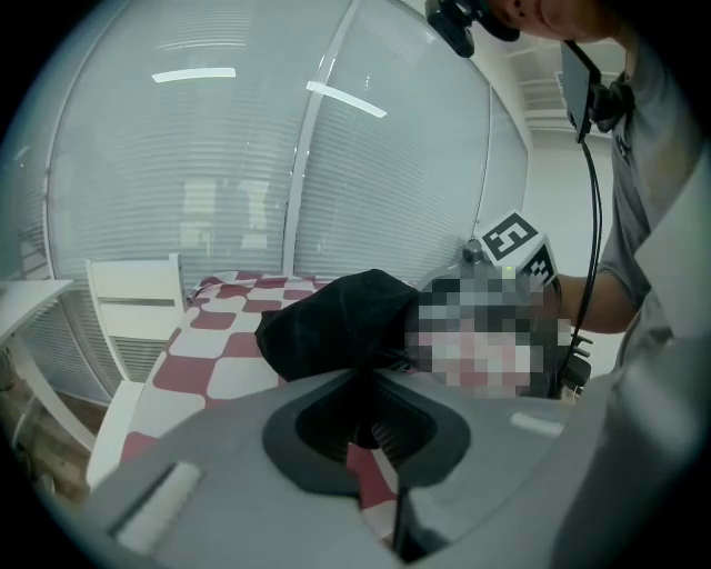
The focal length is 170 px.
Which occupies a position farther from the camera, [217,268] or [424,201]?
[424,201]

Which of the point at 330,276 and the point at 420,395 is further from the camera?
the point at 330,276

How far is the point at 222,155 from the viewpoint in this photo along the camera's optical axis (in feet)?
1.079

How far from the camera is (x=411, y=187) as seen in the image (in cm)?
64.6

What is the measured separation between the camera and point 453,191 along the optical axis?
0.759 metres

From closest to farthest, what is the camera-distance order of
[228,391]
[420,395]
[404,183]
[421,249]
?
[420,395], [228,391], [404,183], [421,249]

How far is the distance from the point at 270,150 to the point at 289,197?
0.526 ft

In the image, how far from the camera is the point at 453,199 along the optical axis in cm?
77.8

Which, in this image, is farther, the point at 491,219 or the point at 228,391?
the point at 491,219

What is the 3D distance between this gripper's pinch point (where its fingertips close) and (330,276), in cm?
51.1

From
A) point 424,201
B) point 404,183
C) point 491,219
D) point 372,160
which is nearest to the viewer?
point 372,160

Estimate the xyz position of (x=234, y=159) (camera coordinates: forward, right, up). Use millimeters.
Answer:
(352, -355, 371)

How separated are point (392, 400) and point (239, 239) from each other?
1.890 ft

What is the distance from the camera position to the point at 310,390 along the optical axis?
0.234 ft

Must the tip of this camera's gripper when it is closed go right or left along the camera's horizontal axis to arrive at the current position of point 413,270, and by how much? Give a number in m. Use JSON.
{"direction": "right", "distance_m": 0.285}

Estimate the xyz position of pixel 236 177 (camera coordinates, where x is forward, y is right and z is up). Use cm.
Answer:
(37.6, -35.5, 32.2)

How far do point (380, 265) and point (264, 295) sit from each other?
48.7 centimetres

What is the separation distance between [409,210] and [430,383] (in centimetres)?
75.0

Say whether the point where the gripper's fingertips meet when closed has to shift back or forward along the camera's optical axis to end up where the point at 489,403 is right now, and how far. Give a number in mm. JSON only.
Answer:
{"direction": "back", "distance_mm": 63}

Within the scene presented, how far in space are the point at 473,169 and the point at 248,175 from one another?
114.8cm

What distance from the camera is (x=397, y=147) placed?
548 mm

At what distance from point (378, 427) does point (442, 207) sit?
37.16 inches

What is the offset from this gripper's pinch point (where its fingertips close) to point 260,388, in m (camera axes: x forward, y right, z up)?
(0.064, -0.129, -0.074)

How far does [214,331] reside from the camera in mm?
240

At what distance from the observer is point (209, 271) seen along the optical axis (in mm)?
435

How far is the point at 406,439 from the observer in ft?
0.208

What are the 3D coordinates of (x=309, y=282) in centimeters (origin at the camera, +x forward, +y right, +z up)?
(53.9, -15.7, 1.3)
